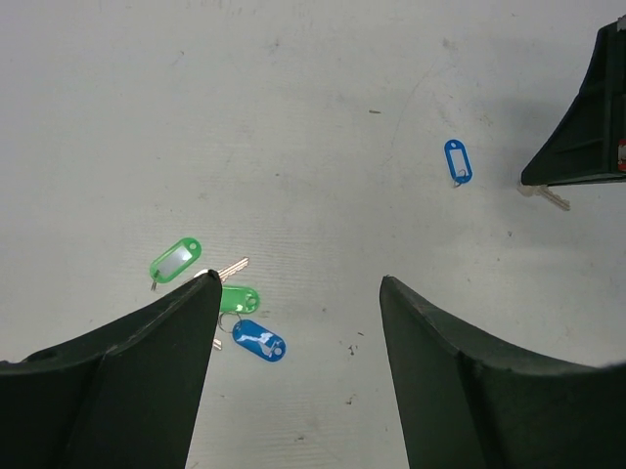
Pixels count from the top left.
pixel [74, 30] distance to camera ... 36.9 cm
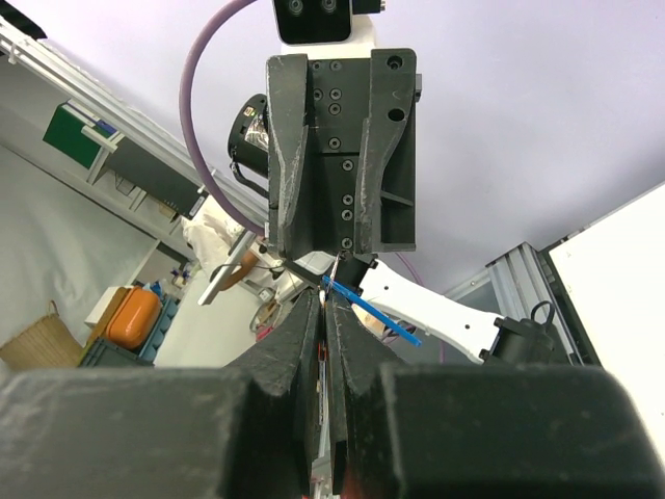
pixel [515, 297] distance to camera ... 72.7 cm
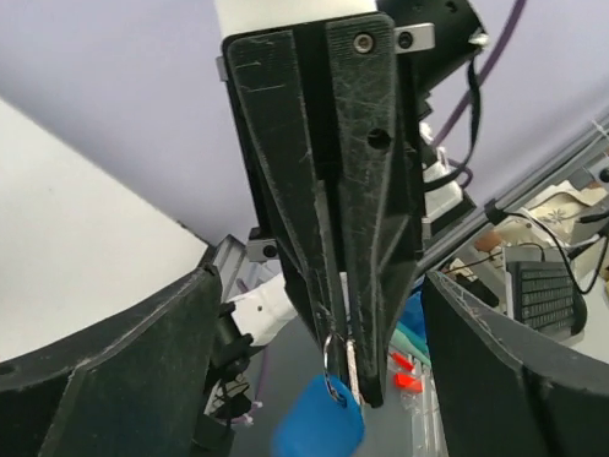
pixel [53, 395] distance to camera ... 6.8 cm
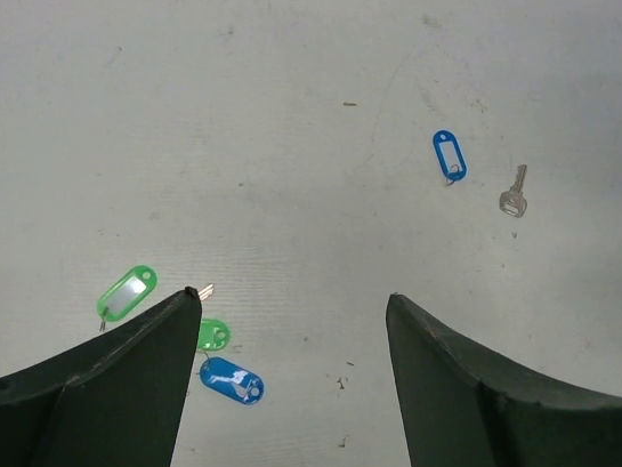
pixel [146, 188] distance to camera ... 35.2 cm
